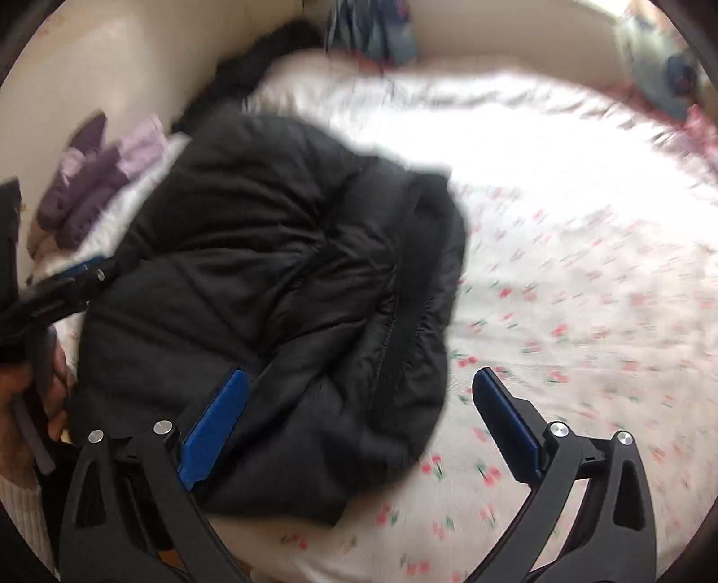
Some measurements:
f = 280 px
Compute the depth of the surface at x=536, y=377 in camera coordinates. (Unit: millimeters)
That's 196 mm.
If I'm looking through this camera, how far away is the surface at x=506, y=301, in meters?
That's 0.252 m.
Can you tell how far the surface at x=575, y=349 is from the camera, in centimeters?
That's 20.4 cm.
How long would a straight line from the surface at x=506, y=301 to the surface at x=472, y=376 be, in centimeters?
Best guess: 9.2 cm.
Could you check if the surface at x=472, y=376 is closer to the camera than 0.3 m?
yes
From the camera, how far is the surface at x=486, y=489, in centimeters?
Approximately 14.4 cm.
